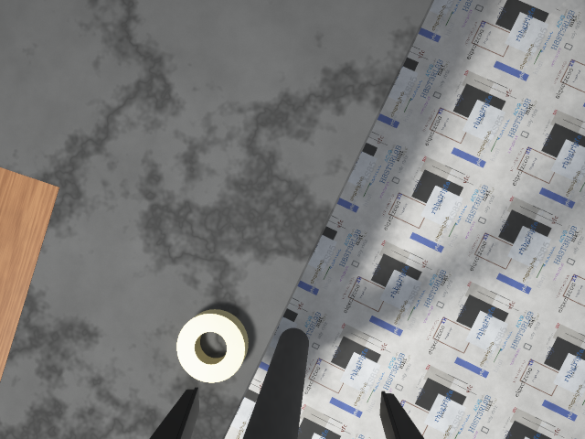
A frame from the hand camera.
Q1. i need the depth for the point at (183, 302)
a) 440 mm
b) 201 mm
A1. a

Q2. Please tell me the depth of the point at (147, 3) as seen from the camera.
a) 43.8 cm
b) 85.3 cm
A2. a

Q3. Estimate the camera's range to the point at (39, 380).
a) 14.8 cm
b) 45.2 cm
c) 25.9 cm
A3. b

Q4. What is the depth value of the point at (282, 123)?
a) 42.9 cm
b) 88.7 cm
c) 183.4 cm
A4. a

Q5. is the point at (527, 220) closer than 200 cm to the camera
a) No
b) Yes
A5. b

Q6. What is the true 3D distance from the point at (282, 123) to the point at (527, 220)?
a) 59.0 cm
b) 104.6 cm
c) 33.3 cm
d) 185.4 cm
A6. b

